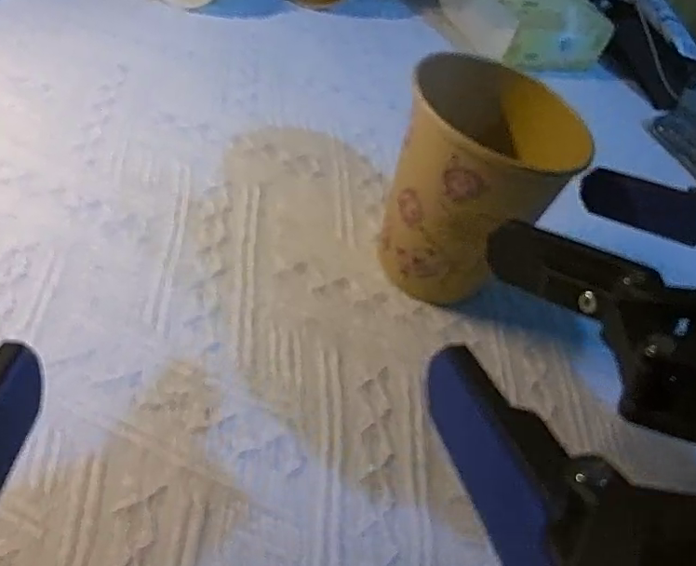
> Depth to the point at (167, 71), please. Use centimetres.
29.6
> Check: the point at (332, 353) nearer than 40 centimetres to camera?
yep
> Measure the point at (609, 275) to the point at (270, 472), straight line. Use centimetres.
11.5
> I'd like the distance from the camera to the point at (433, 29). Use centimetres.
41.5
